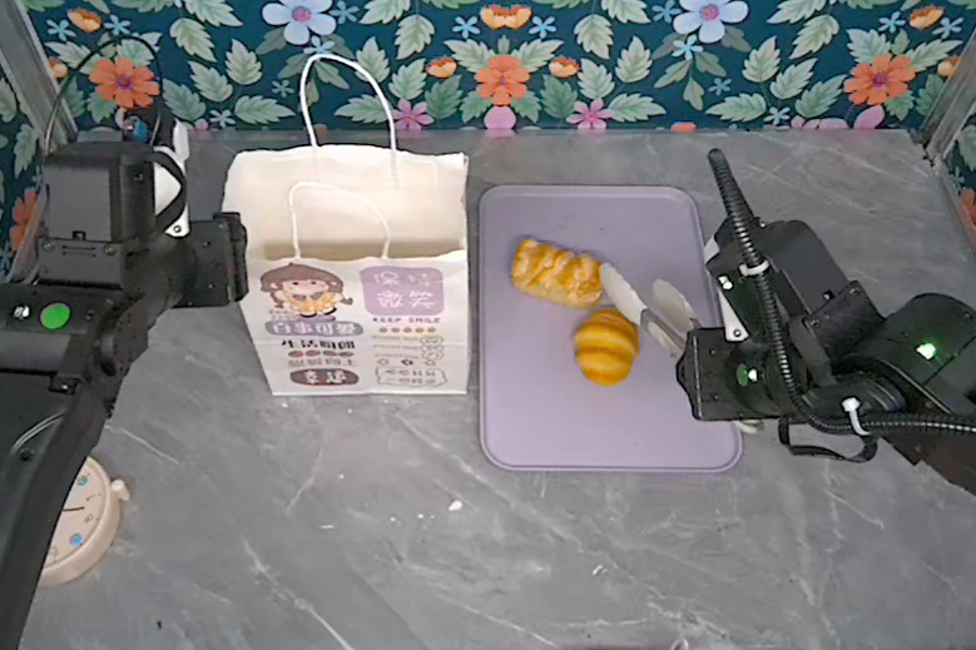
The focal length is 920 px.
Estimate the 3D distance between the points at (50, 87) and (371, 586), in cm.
76.5
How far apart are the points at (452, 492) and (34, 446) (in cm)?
53.5
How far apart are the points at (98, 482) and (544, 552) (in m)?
0.442
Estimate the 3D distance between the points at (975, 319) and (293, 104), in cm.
91.3
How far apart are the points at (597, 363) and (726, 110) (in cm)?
45.1
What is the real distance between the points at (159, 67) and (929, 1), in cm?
96.1
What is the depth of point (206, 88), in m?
1.211
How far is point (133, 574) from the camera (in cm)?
88.2
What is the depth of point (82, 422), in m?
0.496
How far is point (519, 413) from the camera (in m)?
0.967
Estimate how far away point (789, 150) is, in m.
1.224
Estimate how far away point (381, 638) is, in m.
0.846
